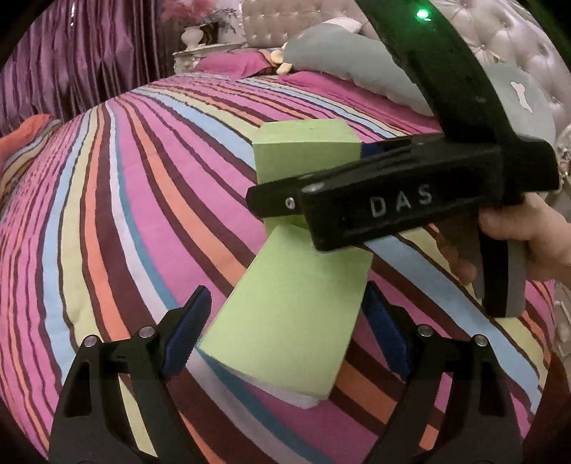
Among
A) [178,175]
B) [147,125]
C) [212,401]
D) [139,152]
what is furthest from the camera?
[147,125]

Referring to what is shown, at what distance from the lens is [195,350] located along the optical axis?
11.1cm

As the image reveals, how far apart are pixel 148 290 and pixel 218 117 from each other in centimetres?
31.8

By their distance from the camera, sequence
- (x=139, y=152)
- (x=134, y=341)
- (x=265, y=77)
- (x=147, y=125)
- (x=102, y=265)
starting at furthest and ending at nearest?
(x=265, y=77), (x=147, y=125), (x=139, y=152), (x=102, y=265), (x=134, y=341)

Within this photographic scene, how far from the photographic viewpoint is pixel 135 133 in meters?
0.309

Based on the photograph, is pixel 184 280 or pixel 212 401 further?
pixel 184 280

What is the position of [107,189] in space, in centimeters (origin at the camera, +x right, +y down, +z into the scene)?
(-22.0, -5.2, 20.1)

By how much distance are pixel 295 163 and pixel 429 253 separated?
0.153 meters

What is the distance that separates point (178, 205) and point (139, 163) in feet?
0.419

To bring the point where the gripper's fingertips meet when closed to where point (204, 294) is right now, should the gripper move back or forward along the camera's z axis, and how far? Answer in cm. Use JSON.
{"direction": "back", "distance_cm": 2.7}

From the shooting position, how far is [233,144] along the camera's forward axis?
0.271 metres

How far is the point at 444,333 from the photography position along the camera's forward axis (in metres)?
0.121

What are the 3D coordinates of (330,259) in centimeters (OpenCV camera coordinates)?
(2.3, 1.4, 11.3)

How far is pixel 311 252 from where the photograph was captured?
0.116 m

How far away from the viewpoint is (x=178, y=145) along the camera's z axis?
0.883ft

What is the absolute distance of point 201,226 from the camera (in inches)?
6.91

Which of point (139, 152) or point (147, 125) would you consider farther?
point (147, 125)

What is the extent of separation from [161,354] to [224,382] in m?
0.059

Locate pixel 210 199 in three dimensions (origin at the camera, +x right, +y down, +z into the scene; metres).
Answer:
(-0.071, -0.031, 0.197)

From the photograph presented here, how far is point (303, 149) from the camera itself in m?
0.100

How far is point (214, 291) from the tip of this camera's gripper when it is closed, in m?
0.049

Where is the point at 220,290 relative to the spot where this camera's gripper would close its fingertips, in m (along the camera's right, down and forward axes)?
(-0.043, 0.004, 0.010)

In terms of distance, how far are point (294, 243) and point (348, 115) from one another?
15.19 inches

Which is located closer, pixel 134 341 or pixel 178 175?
pixel 134 341

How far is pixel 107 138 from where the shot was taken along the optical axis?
311 mm

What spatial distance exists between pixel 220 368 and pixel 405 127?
0.501 meters

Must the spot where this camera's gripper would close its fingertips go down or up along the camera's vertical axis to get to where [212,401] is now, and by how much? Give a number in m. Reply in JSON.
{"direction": "down", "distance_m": 0.061}
